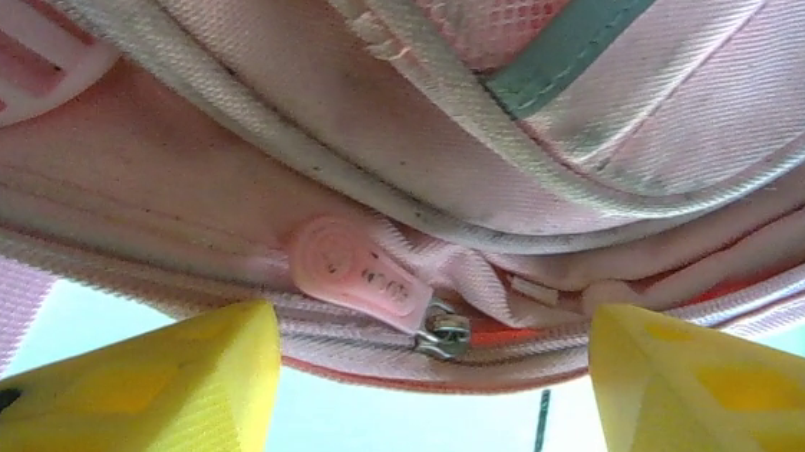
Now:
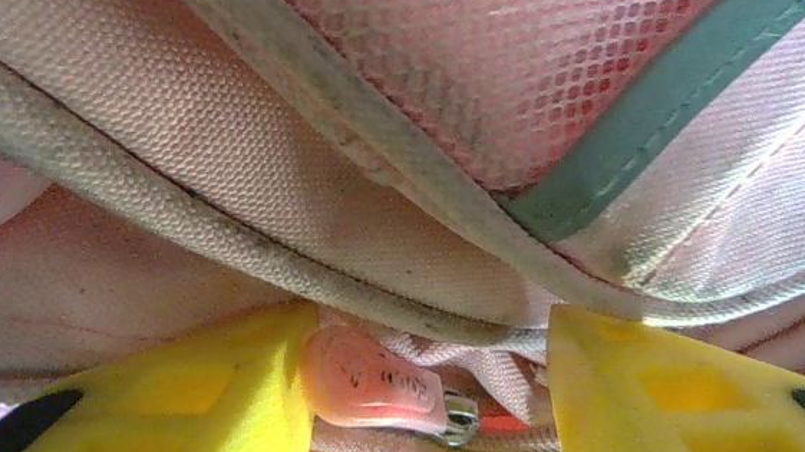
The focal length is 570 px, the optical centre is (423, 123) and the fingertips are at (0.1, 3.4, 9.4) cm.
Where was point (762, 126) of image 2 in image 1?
[691, 32]
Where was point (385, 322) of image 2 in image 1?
[378, 207]
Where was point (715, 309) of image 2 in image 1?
[663, 203]
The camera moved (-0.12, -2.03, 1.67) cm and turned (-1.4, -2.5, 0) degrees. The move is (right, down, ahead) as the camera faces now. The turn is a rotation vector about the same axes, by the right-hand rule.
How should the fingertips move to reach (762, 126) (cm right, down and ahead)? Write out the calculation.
Same point in image 1: (691, 32)
Lens distortion: small
Corrected for the turn = (691, 32) rotated by (1.4, 2.5, 0) degrees = (723, 15)
Shift in y = 15 - 126 = -111 px
Pixels from centre = 15 - 123 = -108 px
Depth = (focal length × move down - pixels from centre × move ahead) / shift = (570 × (-2.03) - (-108) × 1.67) / (-111) = (-1157.1 - (-180.36)) / (-111) = -976.74 / (-111) = 8.8 cm
Right of the camera = (x - centre x) × depth / focal length = (762 - 423) × 8.8 / 570 = 5.2 cm
Down from the camera = (y - centre y) × depth / focal length = (126 - 123) × 8.8 / 570 = 0.0 cm
From the fingertips = (right, down, depth) - fingertips = (5.2, 0.0, 8.8) - (0.1, 3.4, 9.4) = (5.1, -3.4, -0.6) cm
Is that point where the fingertips would close? no
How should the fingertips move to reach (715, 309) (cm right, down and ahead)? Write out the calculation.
Same point in image 1: (663, 203)
Lens distortion: small
Corrected for the turn = (663, 203) rotated by (1.4, 2.5, 0) degrees = (692, 190)
Shift in y = 190 - 309 = -119 px
Pixels from centre = 190 - 123 = 67 px
Depth = (focal length × move down - pixels from centre × move ahead) / shift = (570 × (-2.03) - 67 × 1.67) / (-119) = (-1157.1 - 111.89) / (-119) = -1268.99 / (-119) = 10.7 cm
Right of the camera = (x - centre x) × depth / focal length = (715 - 423) × 10.7 / 570 = 5.5 cm
Down from the camera = (y - centre y) × depth / focal length = (309 - 123) × 10.7 / 570 = 3.5 cm
From the fingertips = (right, down, depth) - fingertips = (5.5, 3.5, 10.7) - (0.1, 3.4, 9.4) = (5.4, 0.1, 1.3) cm
Is that point where the fingertips would close? no
